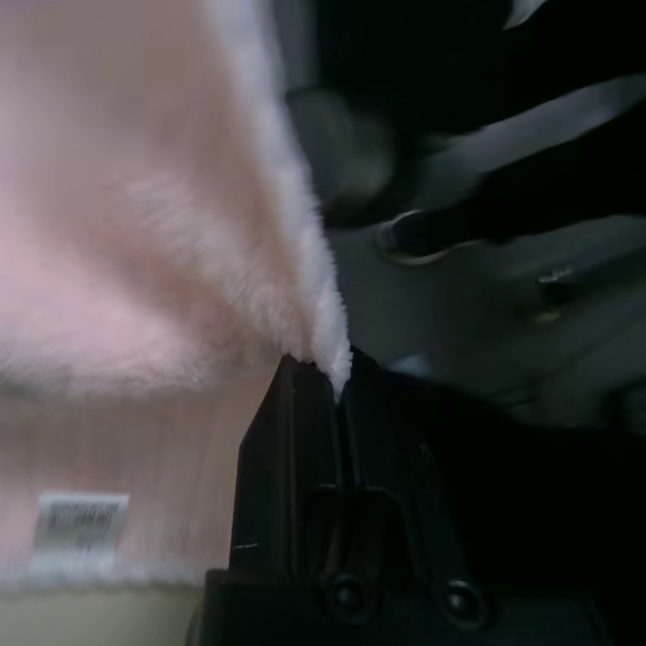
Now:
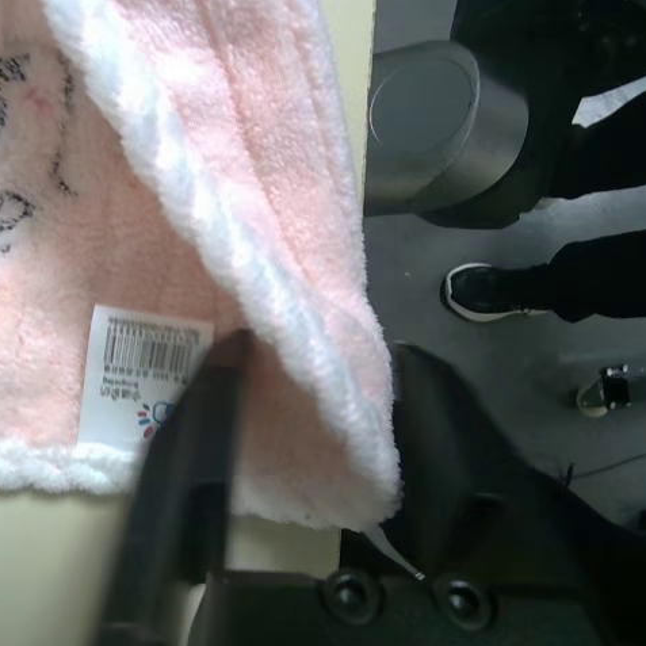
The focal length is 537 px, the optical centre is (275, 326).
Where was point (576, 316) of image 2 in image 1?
[503, 240]
